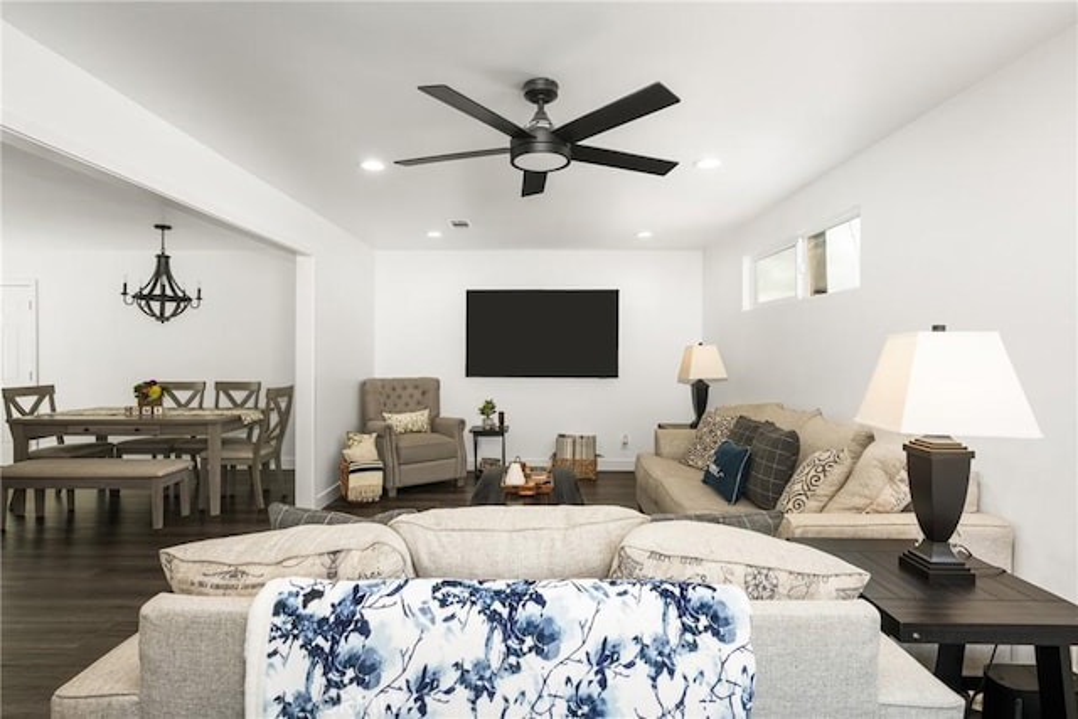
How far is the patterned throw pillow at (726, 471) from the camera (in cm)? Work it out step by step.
Edge pixels: (747, 447), (722, 498)
Physical span ~ 34.5 cm
Apparent span = sqrt((747 - 722)**2 + (498 - 447)**2) = 57 px
Focal length ~ 560 px
Distance = focal length * physical span / apparent span = 560 * 34.5 / 57 = 338.9 cm
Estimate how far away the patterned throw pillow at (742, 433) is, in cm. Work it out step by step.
Edge pixels: (749, 417), (737, 444)
Physical span ~ 20.1 cm
Apparent span = sqrt((749 - 737)**2 + (444 - 417)**2) = 30 px
Distance = focal length * physical span / apparent span = 560 * 20.1 / 30 = 375.2 cm
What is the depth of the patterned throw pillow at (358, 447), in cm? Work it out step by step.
Edge pixels: (342, 451), (377, 451)
Physical span ~ 32.2 cm
Apparent span = 377 - 342 = 35 px
Distance = focal length * physical span / apparent span = 560 * 32.2 / 35 = 515.2 cm
